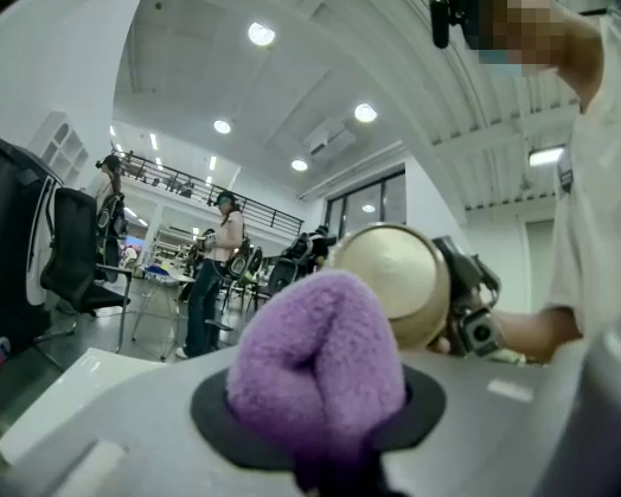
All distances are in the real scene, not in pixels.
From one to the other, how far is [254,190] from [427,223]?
5913 millimetres

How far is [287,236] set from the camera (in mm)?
7033

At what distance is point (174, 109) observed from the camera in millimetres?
4316

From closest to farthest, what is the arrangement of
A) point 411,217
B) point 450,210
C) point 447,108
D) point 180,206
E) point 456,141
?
1. point 447,108
2. point 456,141
3. point 450,210
4. point 411,217
5. point 180,206

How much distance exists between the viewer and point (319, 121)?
4.892 metres

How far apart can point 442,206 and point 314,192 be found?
4.792 metres

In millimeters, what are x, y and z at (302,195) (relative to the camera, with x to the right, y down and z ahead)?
(-319, -2232, 7277)

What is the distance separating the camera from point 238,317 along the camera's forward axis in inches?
124.65

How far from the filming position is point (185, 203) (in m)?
4.777

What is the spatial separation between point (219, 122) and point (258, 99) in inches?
53.42

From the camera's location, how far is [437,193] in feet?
11.429

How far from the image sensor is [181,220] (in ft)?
17.431

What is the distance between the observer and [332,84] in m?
3.649

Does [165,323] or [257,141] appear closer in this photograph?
[165,323]

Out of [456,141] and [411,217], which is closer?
[456,141]

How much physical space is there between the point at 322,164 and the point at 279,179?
1.863 m

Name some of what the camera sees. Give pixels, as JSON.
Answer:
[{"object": "purple cloth", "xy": [319, 363]}, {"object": "bowl", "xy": [397, 281]}]

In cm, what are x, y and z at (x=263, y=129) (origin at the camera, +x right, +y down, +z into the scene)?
(-161.8, -410.8, 541.9)
